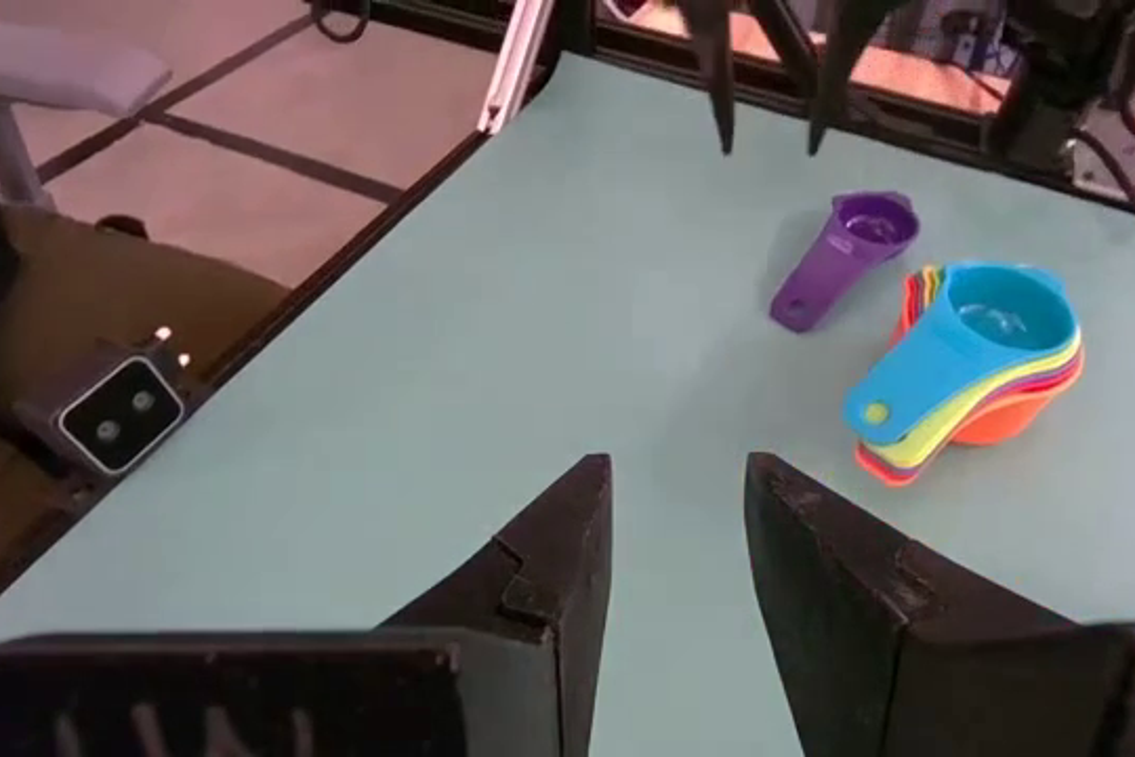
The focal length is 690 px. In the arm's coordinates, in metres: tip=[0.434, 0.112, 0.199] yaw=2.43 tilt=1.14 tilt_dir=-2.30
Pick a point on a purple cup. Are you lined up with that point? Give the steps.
Purple cup: pixel (843, 257)
Going straight down, the gripper lands: below the picture
Error right in the picture ≈ 0.123 m
Error up in the picture ≈ 0.271 m
Picture right, in the arm's axes = (cos(yaw), sin(yaw)) = (cos(2.43), sin(2.43)) = (-0.757, 0.653)
Picture up, in the arm's axes = (-sin(yaw), cos(yaw)) = (-0.653, -0.757)
Move = error right · picture right + error up · picture up = 0.123 · (-0.757, 0.653) + 0.271 · (-0.653, -0.757) = (-0.270, -0.125) m
Target = tip + move = (0.434, 0.112) + (-0.270, -0.125) = (0.164, -0.013) m
Distance to move = √((-0.270)² + (-0.125)²) = 0.298 m
Lined up (within 0.02 m)? 0.298 ≥ 0.02, so no
